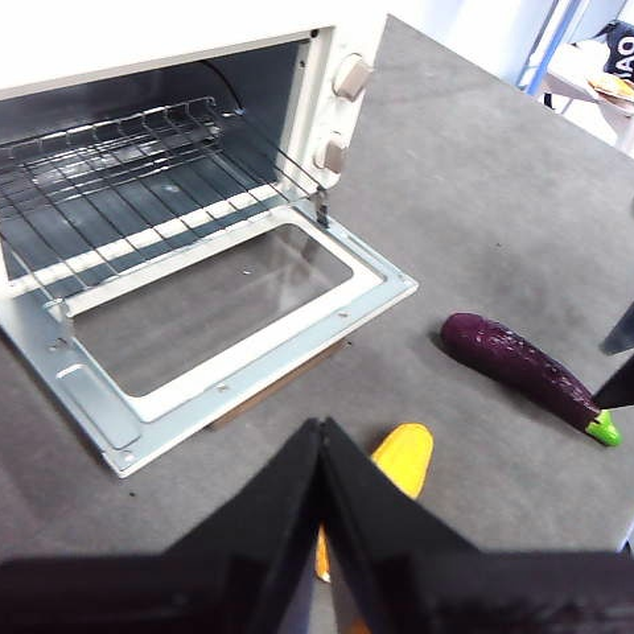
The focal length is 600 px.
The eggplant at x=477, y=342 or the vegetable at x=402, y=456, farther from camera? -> The eggplant.
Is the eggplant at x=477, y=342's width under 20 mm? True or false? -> False.
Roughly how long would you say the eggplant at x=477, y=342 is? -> 154 mm.
